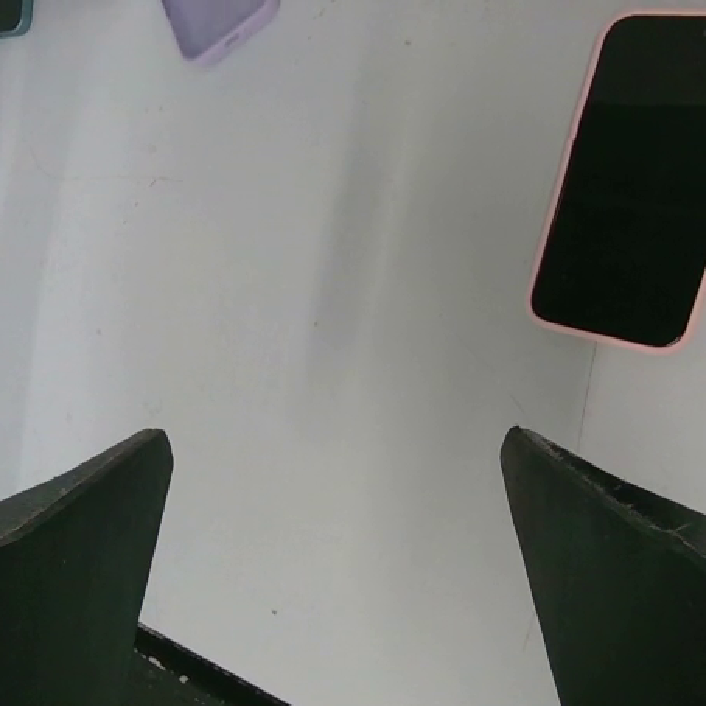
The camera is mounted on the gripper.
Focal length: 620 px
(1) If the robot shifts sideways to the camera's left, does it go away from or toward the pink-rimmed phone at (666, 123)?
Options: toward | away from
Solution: away from
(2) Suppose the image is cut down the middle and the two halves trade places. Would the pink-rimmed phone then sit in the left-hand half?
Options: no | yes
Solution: yes
